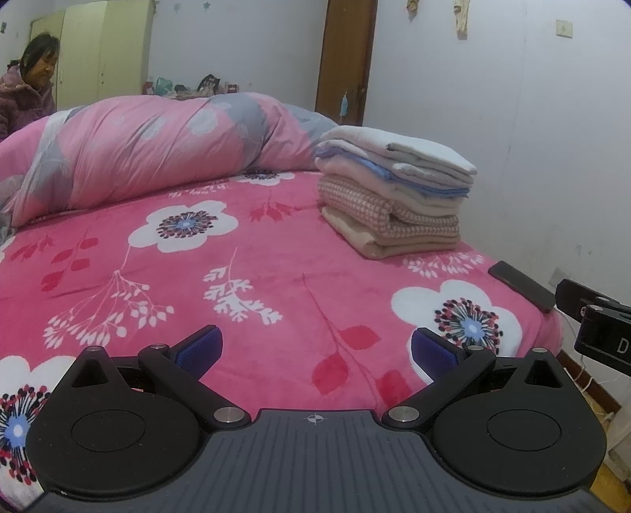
What distance separates pixel (145, 137) from the camera? Answer in a sentence.
=> From the viewpoint of this photo, pixel (145, 137) is 63.2 cm away.
Check whether the distance from the camera to pixel (184, 111) exceeds 40 cm.
=> Yes
Which one is more distant from the lens: pixel (523, 227) or pixel (358, 333)? Answer in a sentence.
=> Of pixel (523, 227) and pixel (358, 333), the one farther from the camera is pixel (523, 227).
Can you see whether pixel (448, 90) or pixel (336, 156) is farther from the camera? Answer in a sentence.
=> Comparing how far pixel (448, 90) and pixel (336, 156) are from the camera, the farther is pixel (448, 90).
Where along the depth axis is pixel (469, 144), counting from the camera? Answer in a sentence.
=> The depth of pixel (469, 144) is 125.0 cm.
